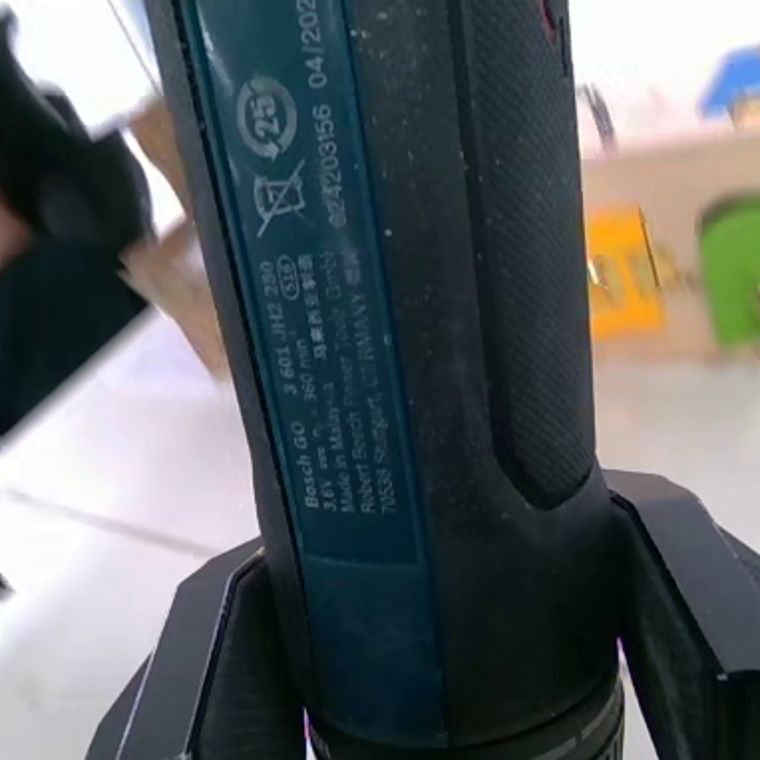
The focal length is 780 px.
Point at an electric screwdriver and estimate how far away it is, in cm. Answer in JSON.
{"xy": [380, 148], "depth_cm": 5.9}
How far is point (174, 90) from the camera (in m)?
0.064
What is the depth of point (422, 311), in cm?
6.2
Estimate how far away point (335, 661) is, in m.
0.076
